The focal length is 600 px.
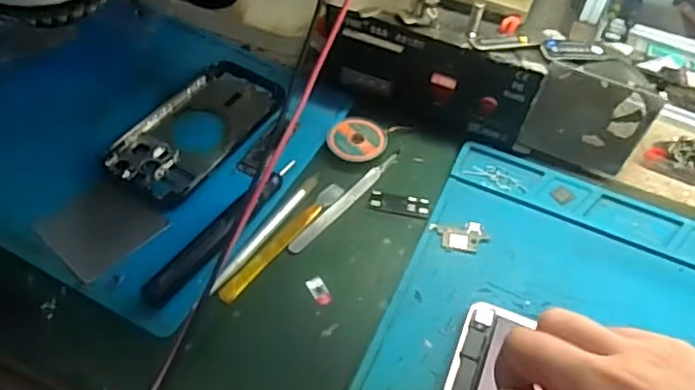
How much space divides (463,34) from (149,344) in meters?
0.29

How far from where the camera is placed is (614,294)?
399 millimetres

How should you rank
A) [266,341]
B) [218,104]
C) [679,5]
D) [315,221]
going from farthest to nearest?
[679,5] > [218,104] > [315,221] > [266,341]

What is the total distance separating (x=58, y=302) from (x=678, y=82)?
527 millimetres

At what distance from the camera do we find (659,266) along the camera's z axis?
0.41 m

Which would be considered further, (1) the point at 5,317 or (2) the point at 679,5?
(2) the point at 679,5

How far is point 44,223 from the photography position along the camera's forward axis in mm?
403

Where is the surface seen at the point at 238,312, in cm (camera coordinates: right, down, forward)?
(-6.9, 7.4, 38.0)

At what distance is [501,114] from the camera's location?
1.477ft

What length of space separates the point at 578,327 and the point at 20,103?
43.9 centimetres

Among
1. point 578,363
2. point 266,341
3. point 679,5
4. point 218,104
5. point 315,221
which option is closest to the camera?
point 578,363

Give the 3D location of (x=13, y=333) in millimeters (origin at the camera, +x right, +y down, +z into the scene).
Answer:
(-207, 86, 373)

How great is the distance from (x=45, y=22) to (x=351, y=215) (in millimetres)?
229

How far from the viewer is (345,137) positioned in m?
0.47

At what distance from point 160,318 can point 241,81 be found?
0.22m

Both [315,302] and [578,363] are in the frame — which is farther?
[315,302]

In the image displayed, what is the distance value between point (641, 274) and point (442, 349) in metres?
0.15

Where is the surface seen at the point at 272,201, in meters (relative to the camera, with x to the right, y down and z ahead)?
(-0.053, 0.004, 0.422)

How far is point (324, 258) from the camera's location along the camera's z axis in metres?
0.41

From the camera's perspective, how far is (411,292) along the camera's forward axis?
0.39 meters

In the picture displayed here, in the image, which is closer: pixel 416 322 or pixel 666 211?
pixel 416 322

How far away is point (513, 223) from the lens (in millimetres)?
433

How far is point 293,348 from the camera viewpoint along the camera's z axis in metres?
0.37
